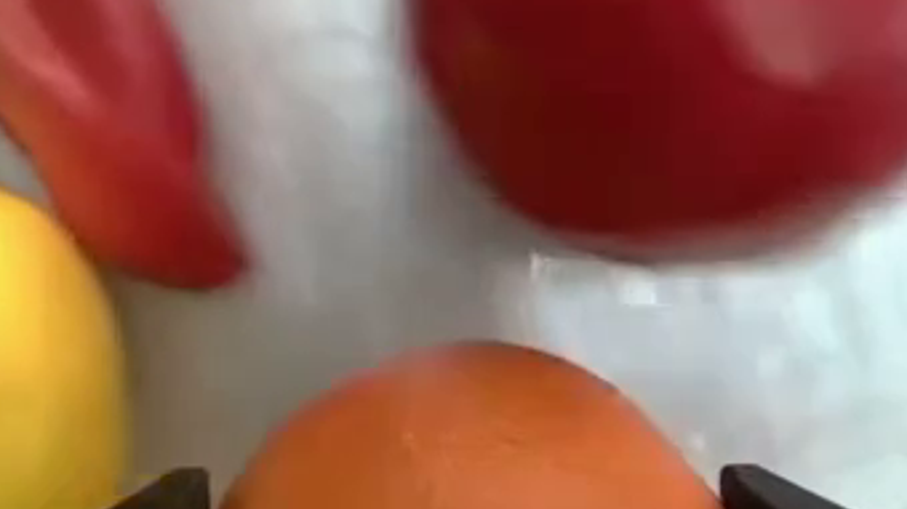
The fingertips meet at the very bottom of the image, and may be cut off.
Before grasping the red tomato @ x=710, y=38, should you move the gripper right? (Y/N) Y
